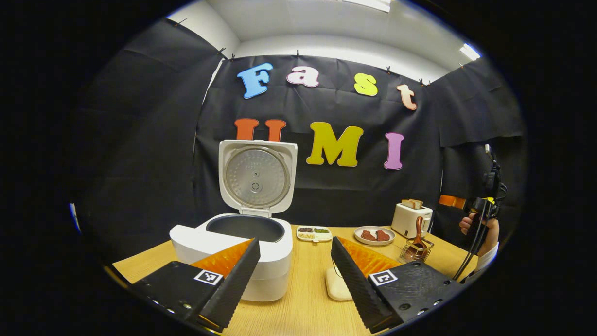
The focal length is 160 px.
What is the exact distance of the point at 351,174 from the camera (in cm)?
89.9

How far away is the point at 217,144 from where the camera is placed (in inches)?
32.59

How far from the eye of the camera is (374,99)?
854 millimetres

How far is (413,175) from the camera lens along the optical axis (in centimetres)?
85.1

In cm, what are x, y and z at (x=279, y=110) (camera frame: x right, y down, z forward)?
(-11.3, -39.2, 86.4)

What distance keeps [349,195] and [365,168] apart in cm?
21.7

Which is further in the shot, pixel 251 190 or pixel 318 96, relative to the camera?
pixel 318 96

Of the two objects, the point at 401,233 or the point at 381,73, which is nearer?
the point at 401,233

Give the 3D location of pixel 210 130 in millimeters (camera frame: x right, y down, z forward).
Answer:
(-540, -269, 822)

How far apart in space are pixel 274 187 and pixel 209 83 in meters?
0.985

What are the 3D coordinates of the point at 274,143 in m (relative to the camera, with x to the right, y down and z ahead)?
(-0.063, -0.073, 0.396)

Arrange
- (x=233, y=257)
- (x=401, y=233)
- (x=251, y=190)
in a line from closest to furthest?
(x=233, y=257), (x=251, y=190), (x=401, y=233)

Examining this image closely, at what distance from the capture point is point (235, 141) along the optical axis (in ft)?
1.268

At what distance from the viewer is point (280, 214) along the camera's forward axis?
0.877m

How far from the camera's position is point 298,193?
2.931 ft

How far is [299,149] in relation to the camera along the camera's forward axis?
884mm

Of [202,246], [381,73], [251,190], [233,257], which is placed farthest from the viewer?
[381,73]

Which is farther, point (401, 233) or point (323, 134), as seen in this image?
point (323, 134)

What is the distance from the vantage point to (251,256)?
111 mm

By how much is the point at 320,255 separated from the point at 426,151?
1.045m

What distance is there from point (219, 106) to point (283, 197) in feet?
2.700

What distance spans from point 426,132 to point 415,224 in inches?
31.38

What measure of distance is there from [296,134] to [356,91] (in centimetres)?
52.8
